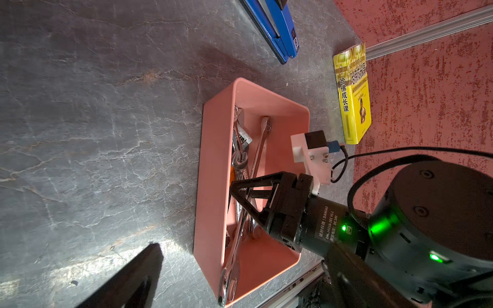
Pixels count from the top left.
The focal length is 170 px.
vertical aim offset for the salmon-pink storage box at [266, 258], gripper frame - Down by 17 cm
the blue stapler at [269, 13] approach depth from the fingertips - 30 cm
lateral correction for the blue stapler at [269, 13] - Right
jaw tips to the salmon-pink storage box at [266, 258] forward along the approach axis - 11 cm
